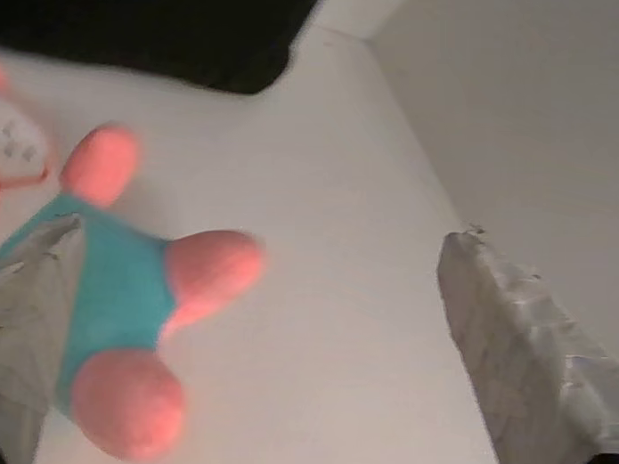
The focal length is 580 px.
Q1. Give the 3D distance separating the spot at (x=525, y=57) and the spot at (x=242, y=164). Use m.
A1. 0.30 metres

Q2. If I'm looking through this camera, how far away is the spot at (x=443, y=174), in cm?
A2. 66 centimetres

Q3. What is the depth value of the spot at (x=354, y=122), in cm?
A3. 62 centimetres

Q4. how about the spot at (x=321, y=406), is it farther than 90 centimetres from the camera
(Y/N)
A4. N

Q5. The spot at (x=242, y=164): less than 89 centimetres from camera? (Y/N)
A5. Y

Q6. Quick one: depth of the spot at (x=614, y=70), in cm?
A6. 52 centimetres

